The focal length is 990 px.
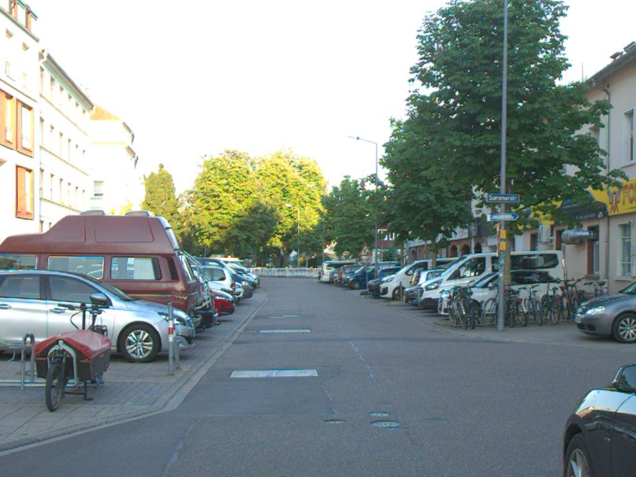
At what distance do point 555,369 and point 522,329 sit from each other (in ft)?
31.5

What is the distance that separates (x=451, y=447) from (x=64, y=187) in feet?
209

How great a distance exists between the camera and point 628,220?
32047 millimetres

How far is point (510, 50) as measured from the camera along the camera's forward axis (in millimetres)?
28298

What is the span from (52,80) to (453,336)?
49005mm

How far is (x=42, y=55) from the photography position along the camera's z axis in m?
60.2

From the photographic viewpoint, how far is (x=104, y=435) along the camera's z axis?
30.3ft

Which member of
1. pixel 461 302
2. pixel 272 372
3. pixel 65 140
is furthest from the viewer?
pixel 65 140

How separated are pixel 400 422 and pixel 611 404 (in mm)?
4701

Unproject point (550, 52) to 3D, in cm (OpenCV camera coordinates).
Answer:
(657, -502, 2803)

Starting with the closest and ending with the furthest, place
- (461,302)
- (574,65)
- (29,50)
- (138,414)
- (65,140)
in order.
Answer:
(138,414) < (461,302) < (574,65) < (29,50) < (65,140)

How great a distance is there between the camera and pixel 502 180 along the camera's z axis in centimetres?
2904

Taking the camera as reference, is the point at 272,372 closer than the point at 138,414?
No

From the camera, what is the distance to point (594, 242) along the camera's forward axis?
36609mm

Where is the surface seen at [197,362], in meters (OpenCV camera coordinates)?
(-2.03, 1.98, 16.48)

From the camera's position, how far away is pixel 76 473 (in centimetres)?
759

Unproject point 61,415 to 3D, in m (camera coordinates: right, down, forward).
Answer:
(-2.73, 1.80, 10.49)

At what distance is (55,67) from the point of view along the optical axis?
209ft

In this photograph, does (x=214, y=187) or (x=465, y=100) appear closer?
(x=465, y=100)

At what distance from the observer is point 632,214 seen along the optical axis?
31870mm

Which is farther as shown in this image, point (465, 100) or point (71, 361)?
point (465, 100)

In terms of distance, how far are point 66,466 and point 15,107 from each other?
164ft

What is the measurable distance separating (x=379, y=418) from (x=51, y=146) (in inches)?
2319
